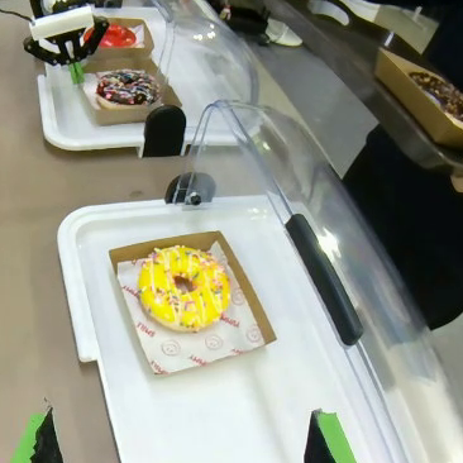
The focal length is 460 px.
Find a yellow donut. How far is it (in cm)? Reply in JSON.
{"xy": [185, 289], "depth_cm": 45.1}
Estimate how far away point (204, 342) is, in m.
0.448
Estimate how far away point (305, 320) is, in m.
0.487
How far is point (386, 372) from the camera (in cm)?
45.5
